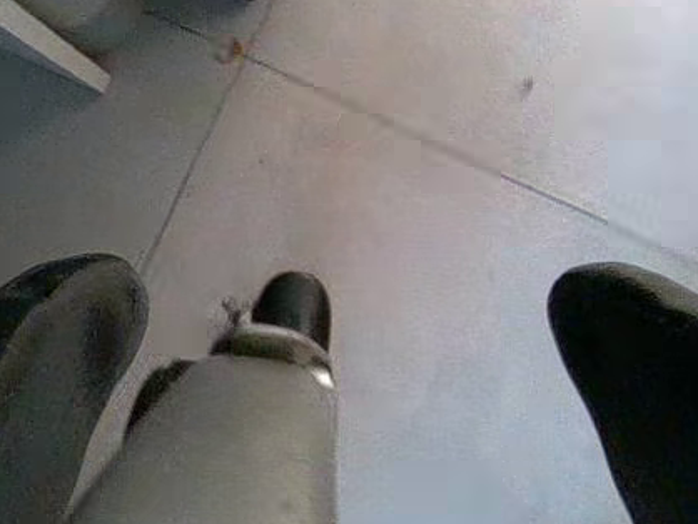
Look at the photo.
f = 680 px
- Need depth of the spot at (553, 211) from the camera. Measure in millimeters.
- Roughly 630 millimeters.
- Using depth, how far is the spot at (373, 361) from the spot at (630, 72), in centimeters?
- Roughly 34.9 centimeters.
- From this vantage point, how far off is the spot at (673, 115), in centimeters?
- Roughly 62.6 centimeters.
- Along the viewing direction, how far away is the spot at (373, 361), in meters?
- Roughly 0.632 meters.
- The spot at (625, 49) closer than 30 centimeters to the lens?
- No.
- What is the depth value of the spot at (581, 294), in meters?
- Roughly 0.101 meters.
